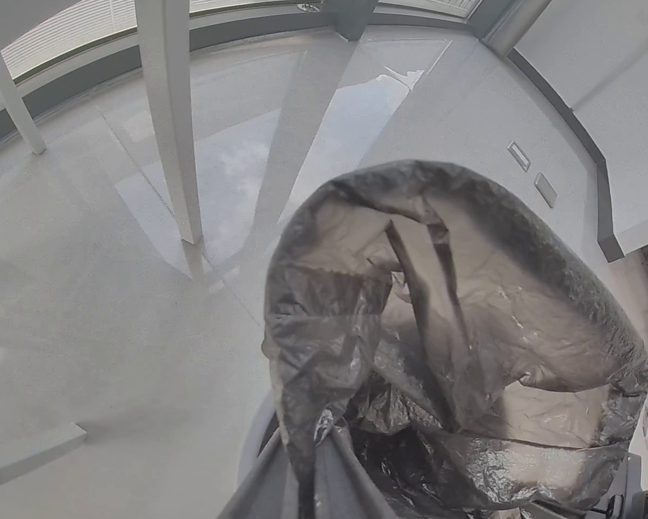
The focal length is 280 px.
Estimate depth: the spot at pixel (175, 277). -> Around 36.4 cm
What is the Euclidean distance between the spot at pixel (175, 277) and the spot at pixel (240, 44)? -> Around 63.3 cm
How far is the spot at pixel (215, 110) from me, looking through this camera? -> Around 49.6 cm
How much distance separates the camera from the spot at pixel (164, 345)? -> Around 32.7 cm
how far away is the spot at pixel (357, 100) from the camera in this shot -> Around 66.2 cm
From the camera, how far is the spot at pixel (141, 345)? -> Around 31.5 cm
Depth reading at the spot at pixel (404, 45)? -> Around 93.5 cm
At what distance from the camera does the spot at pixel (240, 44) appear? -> Around 60.1 cm
